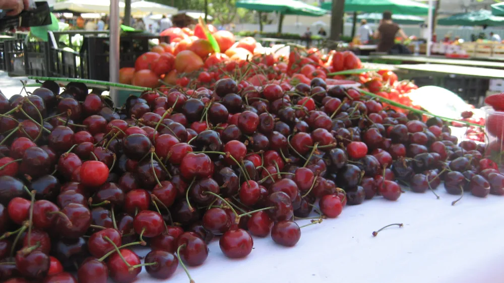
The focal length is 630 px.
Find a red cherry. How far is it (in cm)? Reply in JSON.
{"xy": [236, 243], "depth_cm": 43.8}
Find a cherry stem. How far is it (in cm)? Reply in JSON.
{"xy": [232, 158], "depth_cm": 46.4}
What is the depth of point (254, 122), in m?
0.499
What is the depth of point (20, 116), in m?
0.468
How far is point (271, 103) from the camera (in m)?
0.541
